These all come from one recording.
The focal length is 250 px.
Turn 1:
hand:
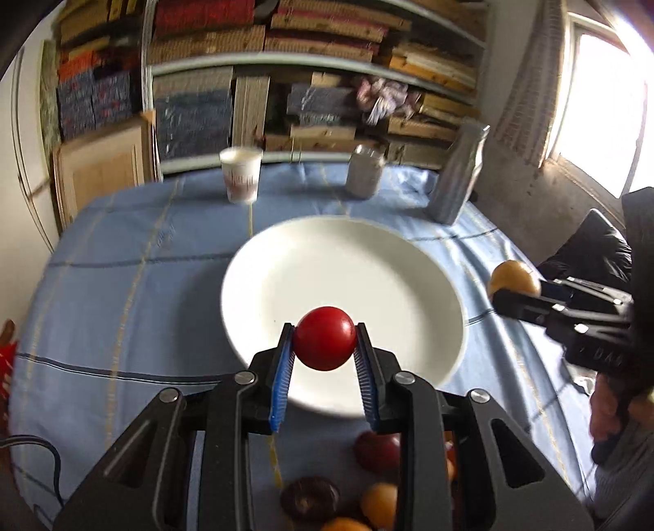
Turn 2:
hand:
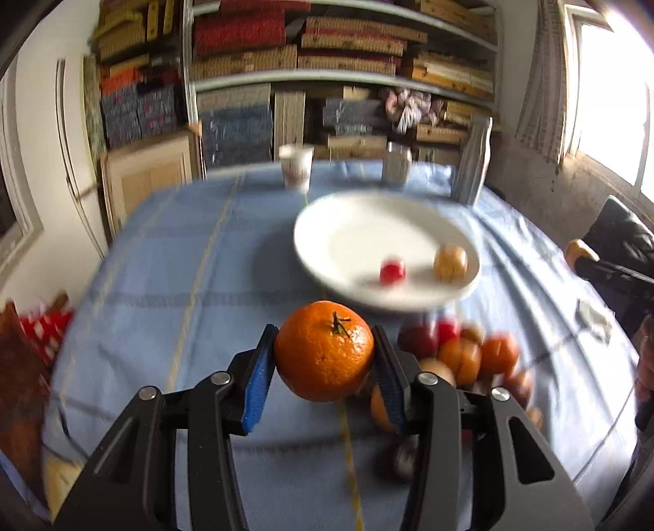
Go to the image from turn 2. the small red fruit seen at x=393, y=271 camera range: 275 millimetres
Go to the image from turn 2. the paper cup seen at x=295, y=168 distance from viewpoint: 477 millimetres
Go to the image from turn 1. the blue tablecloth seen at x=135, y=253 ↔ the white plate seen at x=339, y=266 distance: 294 millimetres
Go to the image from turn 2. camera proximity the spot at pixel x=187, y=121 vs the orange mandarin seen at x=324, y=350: the orange mandarin seen at x=324, y=350
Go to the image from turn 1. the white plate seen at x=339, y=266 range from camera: 315 millimetres
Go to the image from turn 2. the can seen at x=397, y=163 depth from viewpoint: 506 millimetres
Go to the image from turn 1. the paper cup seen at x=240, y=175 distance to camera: 366 millimetres
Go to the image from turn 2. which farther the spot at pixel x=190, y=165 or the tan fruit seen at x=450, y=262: the spot at pixel x=190, y=165
